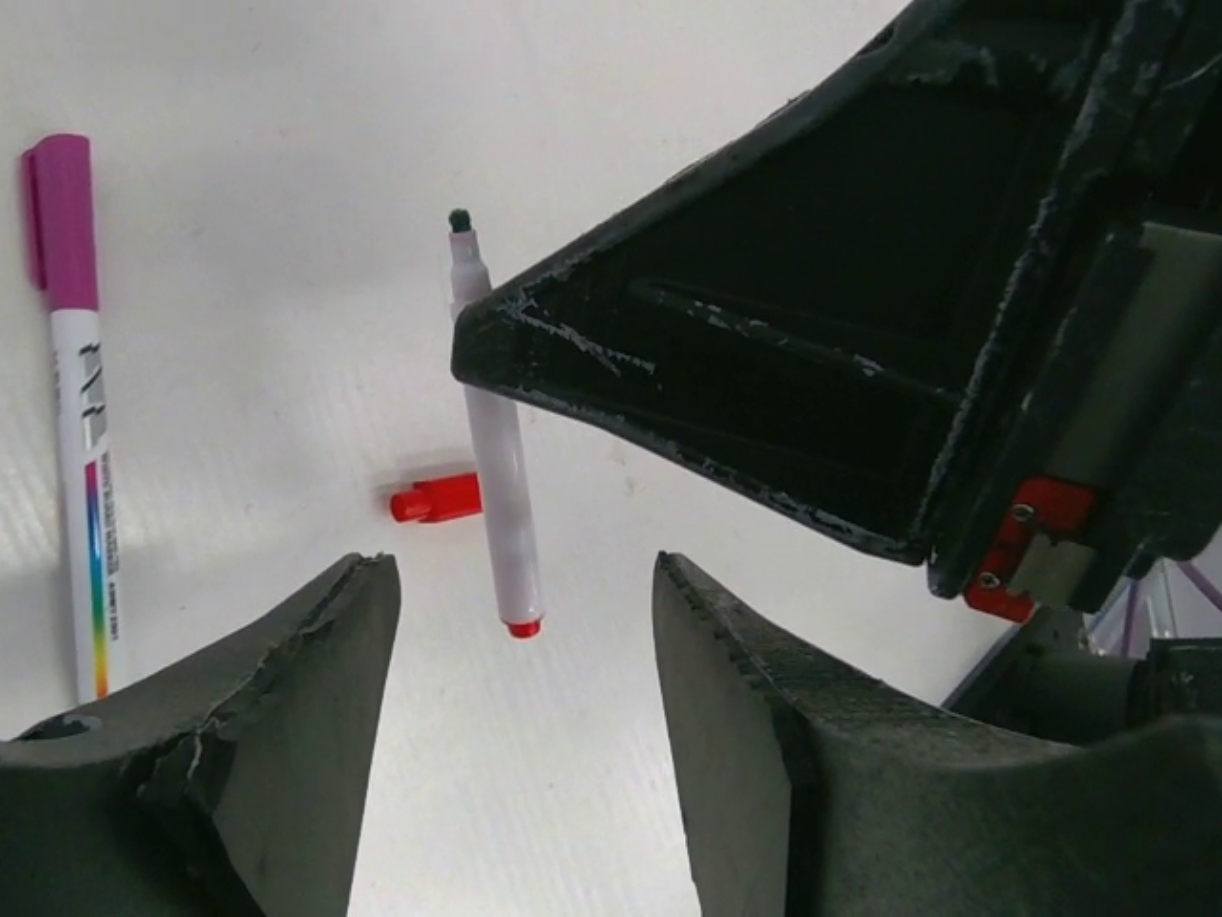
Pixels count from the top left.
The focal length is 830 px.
Prompt: Moving the magenta cap @ (x=58, y=190) the greatest distance sideways to touch a side border, which border, right or left, would it touch?
Response: Right

Prompt: Sliding the camera sideways to get the magenta cap @ (x=58, y=190) out of the shot quickest, which way should it move, left or right?
Response: Right

